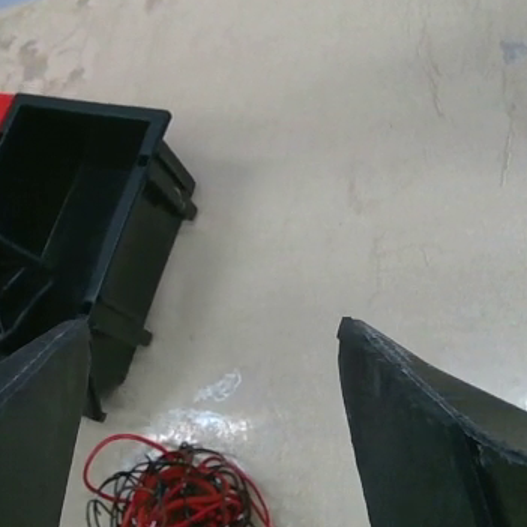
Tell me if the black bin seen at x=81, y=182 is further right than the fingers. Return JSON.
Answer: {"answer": false}
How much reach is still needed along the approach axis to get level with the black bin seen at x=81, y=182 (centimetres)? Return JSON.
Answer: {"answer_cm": 24.8}
